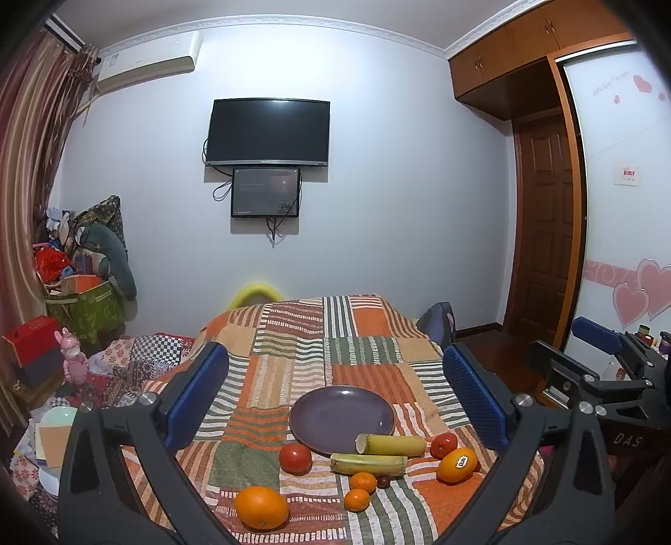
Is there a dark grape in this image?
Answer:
yep
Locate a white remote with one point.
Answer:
I don't see a white remote.
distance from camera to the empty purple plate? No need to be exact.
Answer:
0.4 metres
